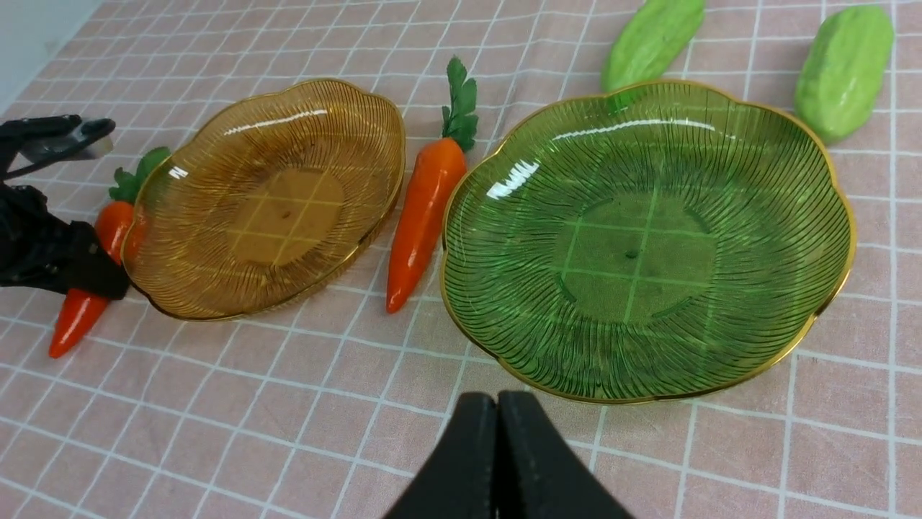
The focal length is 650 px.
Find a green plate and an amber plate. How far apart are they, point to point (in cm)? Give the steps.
Green plate: at (651, 238), depth ≈ 44.4 cm
Amber plate: at (263, 206), depth ≈ 57.9 cm
Offset across the image ≈ 30.8 cm
Depth offset = 57.9 - 44.4 = 13.5 cm
Straight-line distance = √(offset across the image² + depth offset²) = √(30.8² + 13.5²) = 33.6 cm
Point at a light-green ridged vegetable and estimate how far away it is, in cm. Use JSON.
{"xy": [840, 81], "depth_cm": 41.9}
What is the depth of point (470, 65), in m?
0.606
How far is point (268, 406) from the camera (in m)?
0.458
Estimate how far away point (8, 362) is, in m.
0.564
